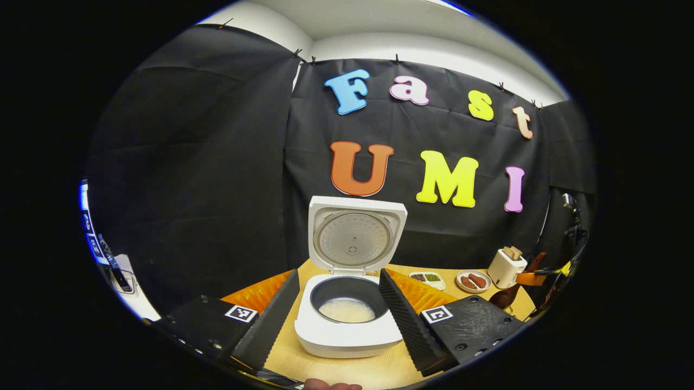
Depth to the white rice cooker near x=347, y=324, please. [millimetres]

Somewhere near 271 mm.

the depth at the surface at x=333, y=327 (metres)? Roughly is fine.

Roughly 0.26 m.

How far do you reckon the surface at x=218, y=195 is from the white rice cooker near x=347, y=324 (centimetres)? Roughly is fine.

Estimated: 72 cm.

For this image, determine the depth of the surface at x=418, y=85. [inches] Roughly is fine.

30 in from the camera.

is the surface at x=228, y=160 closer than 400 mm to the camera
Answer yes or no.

No

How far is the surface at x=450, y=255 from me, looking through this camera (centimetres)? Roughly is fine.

Around 81 cm.

